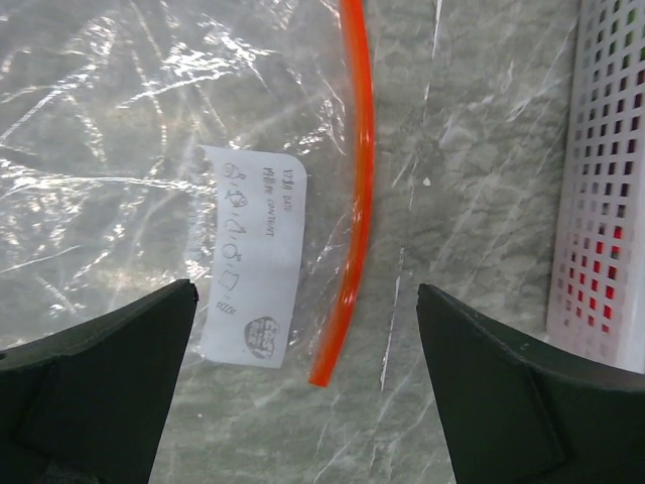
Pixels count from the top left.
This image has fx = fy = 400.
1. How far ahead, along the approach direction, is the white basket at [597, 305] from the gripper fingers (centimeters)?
2.9
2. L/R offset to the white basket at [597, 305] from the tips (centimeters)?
15.4 right
